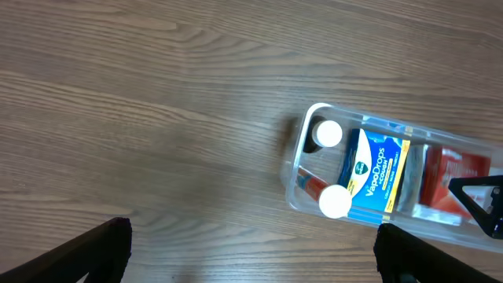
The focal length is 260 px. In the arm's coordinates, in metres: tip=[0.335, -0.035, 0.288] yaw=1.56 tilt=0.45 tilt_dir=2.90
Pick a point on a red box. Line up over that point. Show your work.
Red box: pixel (451, 164)
Where the gripper would land: (231, 161)
Error right in the picture ≈ 0.314 m
Error up in the picture ≈ -0.002 m
Picture right, in the arm's axes = (cos(yaw), sin(yaw)) = (cos(1.56), sin(1.56)) = (0.011, 1.000)
Picture up, in the arm's axes = (-sin(yaw), cos(yaw)) = (-1.000, 0.011)
Move = error right × picture right + error up × picture up = 0.314 × (0.011, 1.000) + (-0.002) × (-1.000, 0.011) = (0.005, 0.314) m
New position = tip + move = (0.335, -0.035) + (0.005, 0.314) = (0.340, 0.279) m
Length of the move = √(0.005² + 0.314²) = 0.314 m
Lined up before moving (within 0.02 m)? 0.314 ≥ 0.02, so no
